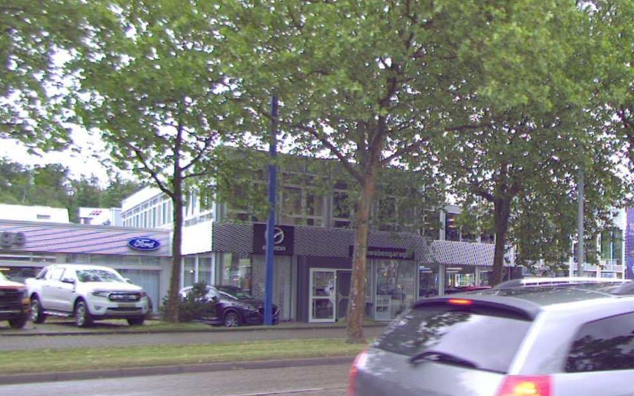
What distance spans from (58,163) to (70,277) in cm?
490

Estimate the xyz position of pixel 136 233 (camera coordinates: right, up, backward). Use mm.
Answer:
(-8809, -1780, -33136)

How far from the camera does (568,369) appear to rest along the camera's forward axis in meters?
2.81

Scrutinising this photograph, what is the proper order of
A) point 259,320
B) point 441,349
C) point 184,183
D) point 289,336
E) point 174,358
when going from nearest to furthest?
1. point 441,349
2. point 174,358
3. point 289,336
4. point 259,320
5. point 184,183

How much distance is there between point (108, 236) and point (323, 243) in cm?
1089

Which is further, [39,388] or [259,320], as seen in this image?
[259,320]

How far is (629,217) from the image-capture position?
41281 millimetres

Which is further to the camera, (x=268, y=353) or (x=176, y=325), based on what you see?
(x=176, y=325)

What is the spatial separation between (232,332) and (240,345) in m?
3.64

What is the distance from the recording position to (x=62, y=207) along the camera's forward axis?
41296 millimetres

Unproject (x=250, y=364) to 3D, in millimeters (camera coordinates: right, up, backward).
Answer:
(-1230, -2991, -11949)

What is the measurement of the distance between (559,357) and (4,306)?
1815 cm

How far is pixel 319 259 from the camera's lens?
28240 millimetres

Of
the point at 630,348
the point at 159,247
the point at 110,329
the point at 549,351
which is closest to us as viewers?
the point at 549,351

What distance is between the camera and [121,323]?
19.0 meters

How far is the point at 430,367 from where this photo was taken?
9.80ft

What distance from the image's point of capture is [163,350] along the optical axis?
43.2ft

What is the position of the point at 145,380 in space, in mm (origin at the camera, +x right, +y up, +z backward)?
(-2554, -2654, -9819)

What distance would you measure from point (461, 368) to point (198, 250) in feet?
90.2

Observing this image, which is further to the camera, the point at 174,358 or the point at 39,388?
the point at 174,358

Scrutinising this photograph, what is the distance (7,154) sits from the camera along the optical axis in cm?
1790

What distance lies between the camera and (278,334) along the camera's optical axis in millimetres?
16369

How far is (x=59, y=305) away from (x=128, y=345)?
738cm
